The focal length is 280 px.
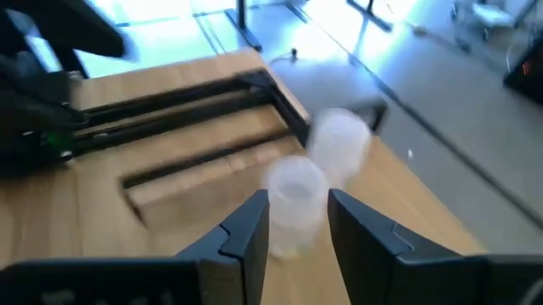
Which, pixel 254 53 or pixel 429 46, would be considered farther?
pixel 429 46

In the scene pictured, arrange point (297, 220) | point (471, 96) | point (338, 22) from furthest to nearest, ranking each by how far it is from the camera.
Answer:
point (338, 22), point (471, 96), point (297, 220)

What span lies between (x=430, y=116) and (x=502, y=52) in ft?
4.535

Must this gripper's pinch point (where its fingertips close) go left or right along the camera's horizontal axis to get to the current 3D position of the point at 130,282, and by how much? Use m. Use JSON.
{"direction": "left", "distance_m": 0.030}

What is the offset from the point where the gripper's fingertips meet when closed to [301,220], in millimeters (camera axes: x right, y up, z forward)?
(1, -15, 25)

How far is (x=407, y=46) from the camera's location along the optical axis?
2.456m

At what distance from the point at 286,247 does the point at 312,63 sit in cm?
215.7

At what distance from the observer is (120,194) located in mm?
349

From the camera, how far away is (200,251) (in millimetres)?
60

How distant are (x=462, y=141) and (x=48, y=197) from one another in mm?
1992

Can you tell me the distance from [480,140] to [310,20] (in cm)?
180.4

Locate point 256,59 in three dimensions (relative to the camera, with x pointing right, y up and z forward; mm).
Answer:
(-43, 193, 570)

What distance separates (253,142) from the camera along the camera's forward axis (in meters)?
0.422

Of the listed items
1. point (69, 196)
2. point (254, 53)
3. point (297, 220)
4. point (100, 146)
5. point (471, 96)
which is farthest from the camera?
point (471, 96)

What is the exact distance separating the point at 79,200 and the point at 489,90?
103.38 inches

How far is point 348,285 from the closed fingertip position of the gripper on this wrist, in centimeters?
3.5

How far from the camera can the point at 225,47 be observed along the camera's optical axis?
2218mm

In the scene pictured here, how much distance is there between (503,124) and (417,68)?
746 mm

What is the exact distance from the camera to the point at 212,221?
0.591 feet

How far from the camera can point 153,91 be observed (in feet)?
1.590

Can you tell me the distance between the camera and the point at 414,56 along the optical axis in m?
2.352

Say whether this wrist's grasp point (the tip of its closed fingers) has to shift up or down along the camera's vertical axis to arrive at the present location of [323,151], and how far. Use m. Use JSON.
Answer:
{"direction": "up", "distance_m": 0.019}

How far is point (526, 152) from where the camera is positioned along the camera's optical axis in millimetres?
1676

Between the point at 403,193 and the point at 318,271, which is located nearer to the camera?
the point at 318,271

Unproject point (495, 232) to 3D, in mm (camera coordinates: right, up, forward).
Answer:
(1052, -387, 1305)

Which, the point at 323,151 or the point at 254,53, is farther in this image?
the point at 254,53

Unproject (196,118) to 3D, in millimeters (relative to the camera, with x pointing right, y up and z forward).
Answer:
(-129, 55, 437)
